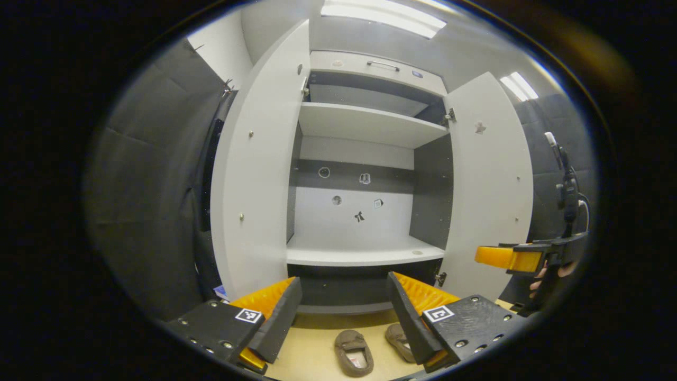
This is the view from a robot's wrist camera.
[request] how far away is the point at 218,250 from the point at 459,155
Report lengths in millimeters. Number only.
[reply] 595
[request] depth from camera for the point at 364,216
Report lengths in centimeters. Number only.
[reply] 69.5
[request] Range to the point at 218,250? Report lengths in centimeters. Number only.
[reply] 11.4
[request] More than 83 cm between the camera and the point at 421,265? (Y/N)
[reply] N
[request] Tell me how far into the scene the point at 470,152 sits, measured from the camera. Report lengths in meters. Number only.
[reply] 0.363
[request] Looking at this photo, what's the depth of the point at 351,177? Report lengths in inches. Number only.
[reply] 27.2
